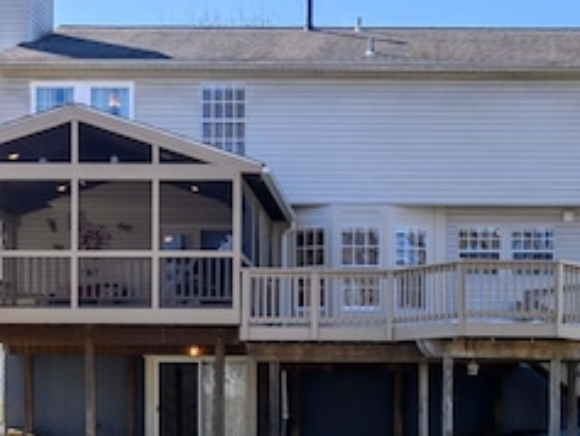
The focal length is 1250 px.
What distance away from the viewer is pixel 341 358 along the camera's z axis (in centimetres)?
1773

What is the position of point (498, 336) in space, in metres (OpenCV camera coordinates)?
(2.76, 1.58, 16.42)

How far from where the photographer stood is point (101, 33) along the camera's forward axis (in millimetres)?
23134

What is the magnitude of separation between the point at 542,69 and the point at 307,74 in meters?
4.02

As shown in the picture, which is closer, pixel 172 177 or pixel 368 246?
pixel 172 177

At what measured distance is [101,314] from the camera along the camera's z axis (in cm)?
1733

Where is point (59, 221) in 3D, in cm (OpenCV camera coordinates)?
(-379, 5, 2121)

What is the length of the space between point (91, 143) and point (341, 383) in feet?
20.6

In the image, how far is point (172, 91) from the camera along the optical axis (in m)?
21.5

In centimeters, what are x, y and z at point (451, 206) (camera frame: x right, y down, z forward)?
(279, -19, 2138)

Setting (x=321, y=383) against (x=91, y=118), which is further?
(x=321, y=383)

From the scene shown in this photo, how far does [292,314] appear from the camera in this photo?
1778 cm

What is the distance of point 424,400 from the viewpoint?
17.7 metres

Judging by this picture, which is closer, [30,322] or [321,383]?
[30,322]

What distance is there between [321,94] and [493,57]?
3039mm

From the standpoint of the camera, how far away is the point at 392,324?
17.2m

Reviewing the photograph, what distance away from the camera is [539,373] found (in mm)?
21265

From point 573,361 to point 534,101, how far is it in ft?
17.0

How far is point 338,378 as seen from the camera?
21.1 m

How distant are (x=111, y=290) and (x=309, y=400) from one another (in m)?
4.05

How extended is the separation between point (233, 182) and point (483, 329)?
3.92 m
